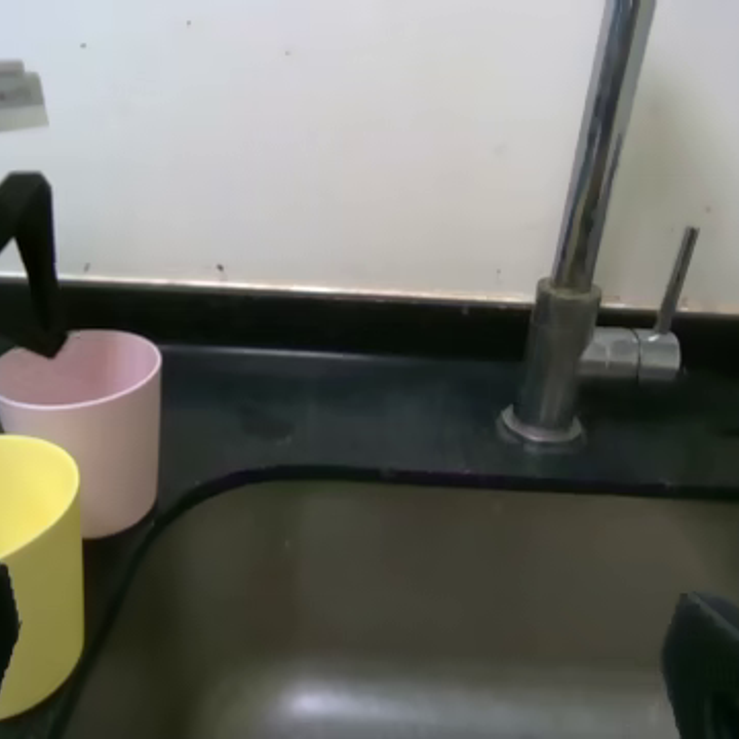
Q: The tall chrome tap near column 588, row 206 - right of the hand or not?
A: yes
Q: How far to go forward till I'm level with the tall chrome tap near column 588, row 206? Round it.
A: 28 centimeters
